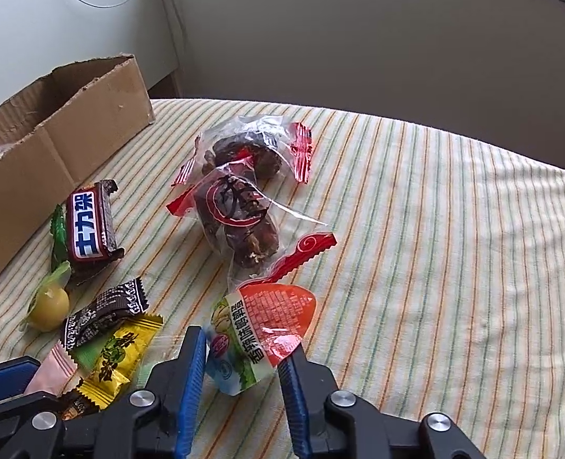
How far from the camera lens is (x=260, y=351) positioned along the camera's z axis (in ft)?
0.33

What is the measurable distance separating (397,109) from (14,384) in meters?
0.74

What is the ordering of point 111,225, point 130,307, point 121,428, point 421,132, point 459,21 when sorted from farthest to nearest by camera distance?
1. point 459,21
2. point 421,132
3. point 111,225
4. point 130,307
5. point 121,428

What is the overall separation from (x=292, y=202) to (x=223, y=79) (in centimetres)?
64.8

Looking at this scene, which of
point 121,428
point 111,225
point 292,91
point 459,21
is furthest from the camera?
point 292,91

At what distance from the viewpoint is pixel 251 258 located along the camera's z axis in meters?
0.15

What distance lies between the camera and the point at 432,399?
11.3 centimetres

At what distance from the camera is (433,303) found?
0.468ft

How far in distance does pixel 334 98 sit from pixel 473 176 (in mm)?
536

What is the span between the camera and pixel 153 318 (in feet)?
0.42

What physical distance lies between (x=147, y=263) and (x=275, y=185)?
89 mm

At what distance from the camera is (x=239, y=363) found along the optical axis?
10.2 centimetres

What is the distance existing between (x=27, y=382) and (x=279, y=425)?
4.76 inches

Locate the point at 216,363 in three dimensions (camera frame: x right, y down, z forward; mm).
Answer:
(-23, 47, 106)

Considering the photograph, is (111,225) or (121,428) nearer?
(121,428)

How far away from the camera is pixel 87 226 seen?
15.9cm

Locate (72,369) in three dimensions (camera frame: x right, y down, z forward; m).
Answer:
(-0.089, 0.060, 0.108)

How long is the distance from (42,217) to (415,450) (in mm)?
243

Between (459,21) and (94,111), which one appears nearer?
(94,111)

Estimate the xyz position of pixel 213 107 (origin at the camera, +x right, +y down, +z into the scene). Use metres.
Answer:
(-0.058, -0.109, 0.269)

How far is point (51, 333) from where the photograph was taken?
0.435ft

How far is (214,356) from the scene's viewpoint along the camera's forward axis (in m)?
0.11

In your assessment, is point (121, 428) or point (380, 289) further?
point (380, 289)
